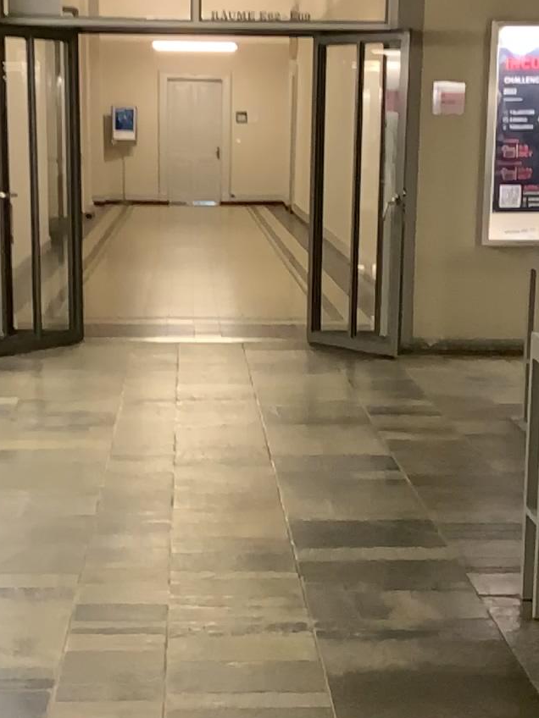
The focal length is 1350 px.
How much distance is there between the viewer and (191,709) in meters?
3.59

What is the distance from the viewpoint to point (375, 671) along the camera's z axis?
152 inches

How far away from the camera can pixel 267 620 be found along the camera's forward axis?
424 cm

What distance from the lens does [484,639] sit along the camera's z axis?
410 cm
